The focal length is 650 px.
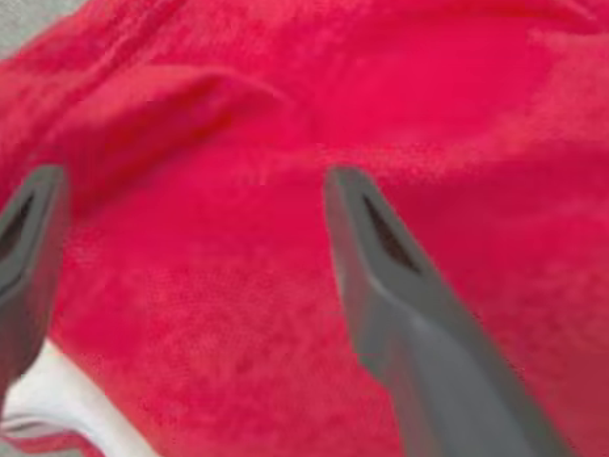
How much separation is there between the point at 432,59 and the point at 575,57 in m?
0.030

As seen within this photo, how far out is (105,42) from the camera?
0.171 metres

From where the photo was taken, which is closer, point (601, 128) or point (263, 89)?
point (601, 128)

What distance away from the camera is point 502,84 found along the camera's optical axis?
0.147 metres

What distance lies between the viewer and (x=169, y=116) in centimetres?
16.6

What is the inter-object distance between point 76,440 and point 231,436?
1.79 inches

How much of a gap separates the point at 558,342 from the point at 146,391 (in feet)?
0.299

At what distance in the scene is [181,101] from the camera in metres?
0.165

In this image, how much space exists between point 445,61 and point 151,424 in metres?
0.110

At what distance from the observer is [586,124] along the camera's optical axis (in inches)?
5.39

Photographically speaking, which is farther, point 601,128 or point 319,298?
point 319,298

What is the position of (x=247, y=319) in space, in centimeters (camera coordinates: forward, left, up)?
(16.0, 1.4, -2.2)

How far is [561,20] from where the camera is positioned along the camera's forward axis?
0.144 metres

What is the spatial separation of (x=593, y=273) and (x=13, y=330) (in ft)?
0.370

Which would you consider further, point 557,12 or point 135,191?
point 135,191

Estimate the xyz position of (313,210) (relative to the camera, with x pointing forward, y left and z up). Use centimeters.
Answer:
(15.9, -0.2, 0.5)

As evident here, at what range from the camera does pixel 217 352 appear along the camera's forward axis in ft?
0.520

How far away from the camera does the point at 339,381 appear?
0.494 feet

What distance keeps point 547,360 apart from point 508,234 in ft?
0.085

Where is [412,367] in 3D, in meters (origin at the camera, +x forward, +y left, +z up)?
(0.080, -0.012, -0.016)

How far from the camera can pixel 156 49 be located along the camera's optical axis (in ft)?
0.563
